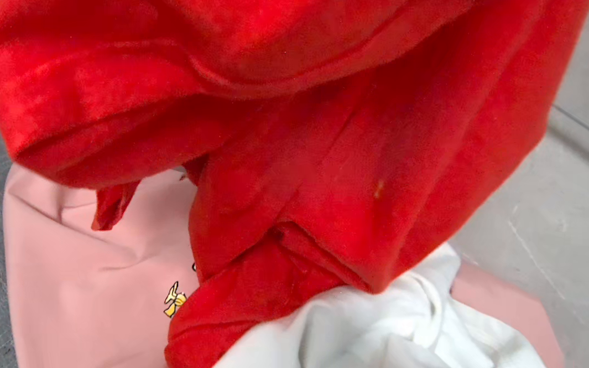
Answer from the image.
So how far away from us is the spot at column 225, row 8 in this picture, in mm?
About 73 mm from the camera.
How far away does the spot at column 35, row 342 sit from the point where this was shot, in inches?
Roughly 8.4 in from the viewpoint.
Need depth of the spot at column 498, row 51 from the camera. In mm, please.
127 mm.
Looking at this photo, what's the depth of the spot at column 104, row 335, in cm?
It's 22.7 cm away.
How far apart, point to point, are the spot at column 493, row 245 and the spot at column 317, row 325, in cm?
About 22.1 cm.
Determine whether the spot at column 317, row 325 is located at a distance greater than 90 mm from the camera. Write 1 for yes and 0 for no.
1
